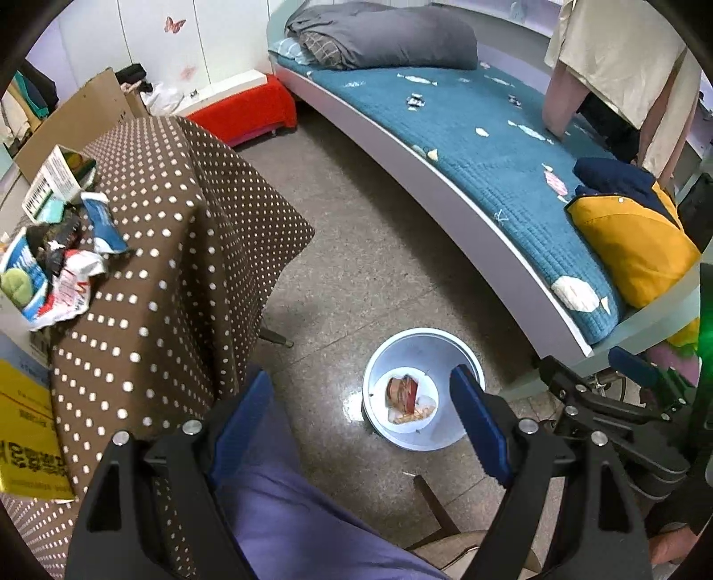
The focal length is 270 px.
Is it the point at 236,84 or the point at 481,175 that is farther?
the point at 236,84

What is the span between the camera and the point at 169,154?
0.137 metres

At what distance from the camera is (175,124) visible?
0.536 ft

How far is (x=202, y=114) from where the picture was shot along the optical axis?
36.60 inches

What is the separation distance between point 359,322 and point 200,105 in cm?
127.7

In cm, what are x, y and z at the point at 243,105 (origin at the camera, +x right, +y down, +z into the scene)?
(-56.7, -95.1, 102.0)

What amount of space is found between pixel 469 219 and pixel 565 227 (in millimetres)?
224

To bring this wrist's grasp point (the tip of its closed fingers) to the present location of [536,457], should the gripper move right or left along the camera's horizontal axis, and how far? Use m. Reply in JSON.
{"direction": "right", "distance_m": 0.049}

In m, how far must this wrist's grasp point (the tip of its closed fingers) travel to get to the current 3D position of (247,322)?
0.237

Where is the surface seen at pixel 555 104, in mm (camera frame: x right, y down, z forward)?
(645, -636, 551)

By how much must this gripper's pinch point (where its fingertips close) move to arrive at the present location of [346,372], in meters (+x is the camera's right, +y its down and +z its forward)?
(-0.037, 0.177, 0.636)

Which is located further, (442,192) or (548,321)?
(442,192)

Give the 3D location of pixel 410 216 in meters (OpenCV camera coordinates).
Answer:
(0.201, -0.319, 1.025)

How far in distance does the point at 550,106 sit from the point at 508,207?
58.4cm

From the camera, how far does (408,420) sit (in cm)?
66.3

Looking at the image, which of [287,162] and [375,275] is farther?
[287,162]

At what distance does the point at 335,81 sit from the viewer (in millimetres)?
798

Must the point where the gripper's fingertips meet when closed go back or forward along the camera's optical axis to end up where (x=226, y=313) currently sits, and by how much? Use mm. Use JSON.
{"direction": "forward", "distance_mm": 38}

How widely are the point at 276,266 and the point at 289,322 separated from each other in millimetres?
421

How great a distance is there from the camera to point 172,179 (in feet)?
0.407

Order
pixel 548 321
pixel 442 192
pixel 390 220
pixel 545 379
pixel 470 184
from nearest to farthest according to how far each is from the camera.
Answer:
pixel 545 379, pixel 548 321, pixel 470 184, pixel 442 192, pixel 390 220

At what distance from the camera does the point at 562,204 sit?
493mm

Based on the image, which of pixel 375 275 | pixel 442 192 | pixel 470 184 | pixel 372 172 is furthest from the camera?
pixel 372 172

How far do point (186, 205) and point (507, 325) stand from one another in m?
0.928

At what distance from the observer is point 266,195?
1.176 feet

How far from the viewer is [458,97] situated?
0.757 m

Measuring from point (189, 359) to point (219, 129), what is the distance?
141.5cm
